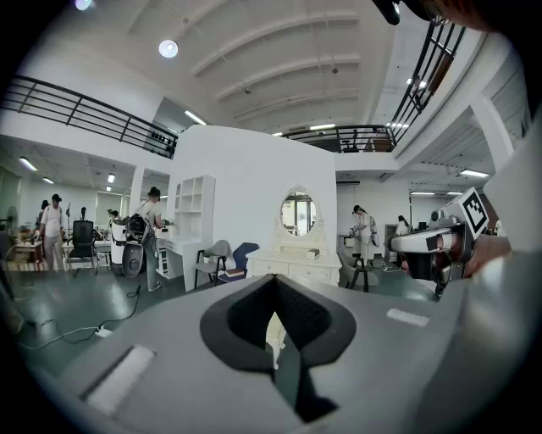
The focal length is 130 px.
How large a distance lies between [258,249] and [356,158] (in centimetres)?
291.6

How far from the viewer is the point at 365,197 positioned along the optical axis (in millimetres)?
3398

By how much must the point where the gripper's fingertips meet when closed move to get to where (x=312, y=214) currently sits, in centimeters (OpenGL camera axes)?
(48.3, 6.5, -139.0)

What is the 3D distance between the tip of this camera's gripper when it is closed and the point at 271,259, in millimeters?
1182

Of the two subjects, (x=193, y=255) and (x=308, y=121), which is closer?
(x=193, y=255)

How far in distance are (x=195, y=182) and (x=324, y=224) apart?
2.150 m

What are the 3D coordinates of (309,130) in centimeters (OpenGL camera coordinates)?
(105.4, 240.9, -315.0)

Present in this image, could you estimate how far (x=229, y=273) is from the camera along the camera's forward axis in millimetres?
1470

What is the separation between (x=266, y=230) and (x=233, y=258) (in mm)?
637

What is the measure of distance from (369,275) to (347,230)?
8.137ft

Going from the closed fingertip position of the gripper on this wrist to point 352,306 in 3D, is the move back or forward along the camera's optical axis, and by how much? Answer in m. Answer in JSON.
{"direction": "back", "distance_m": 0.061}

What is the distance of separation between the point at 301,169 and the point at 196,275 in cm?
218.9

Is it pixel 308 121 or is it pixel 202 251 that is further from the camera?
pixel 308 121

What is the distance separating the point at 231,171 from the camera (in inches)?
78.36

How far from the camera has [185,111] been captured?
3.053 meters

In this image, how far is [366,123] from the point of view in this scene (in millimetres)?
3453

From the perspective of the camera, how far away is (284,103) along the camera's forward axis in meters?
4.015

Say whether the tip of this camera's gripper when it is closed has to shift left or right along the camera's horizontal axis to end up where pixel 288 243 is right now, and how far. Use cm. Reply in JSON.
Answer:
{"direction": "right", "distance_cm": 19.0}

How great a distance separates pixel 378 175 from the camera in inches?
120.52

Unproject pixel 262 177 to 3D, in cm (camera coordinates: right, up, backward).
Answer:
(-13.2, 53.0, -175.7)

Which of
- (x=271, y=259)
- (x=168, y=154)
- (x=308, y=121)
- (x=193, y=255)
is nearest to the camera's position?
(x=271, y=259)

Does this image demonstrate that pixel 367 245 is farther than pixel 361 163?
Yes

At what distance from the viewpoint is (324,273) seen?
1.025m

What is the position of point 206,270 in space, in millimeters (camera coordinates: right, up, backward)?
(-898, -760, -1539)

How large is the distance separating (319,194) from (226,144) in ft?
6.078

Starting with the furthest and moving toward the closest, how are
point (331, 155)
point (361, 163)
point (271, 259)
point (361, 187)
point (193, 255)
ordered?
point (361, 187) > point (361, 163) > point (193, 255) > point (331, 155) > point (271, 259)

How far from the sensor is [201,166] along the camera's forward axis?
7.556ft
